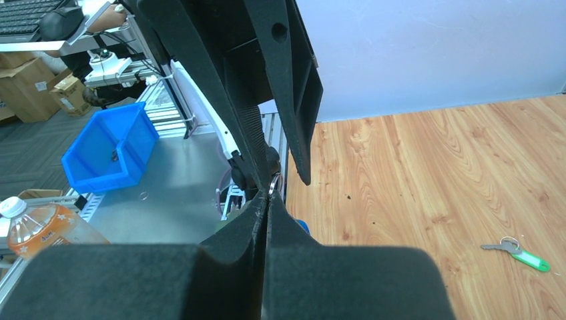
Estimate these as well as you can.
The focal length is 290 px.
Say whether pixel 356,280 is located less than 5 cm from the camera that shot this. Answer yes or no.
yes
